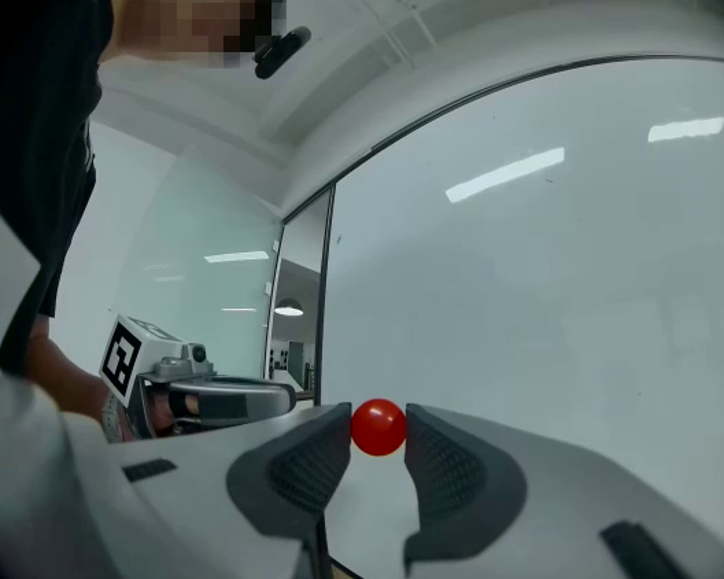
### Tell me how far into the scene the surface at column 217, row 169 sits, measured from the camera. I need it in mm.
1150 mm.

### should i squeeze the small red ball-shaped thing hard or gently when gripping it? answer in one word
gently

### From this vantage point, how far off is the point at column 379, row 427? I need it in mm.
94 mm.

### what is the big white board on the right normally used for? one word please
writing

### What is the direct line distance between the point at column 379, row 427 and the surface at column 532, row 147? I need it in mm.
369 mm.

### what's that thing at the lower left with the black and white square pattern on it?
it's a grey handheld device with a white marker cube attached, held in a person's hand.

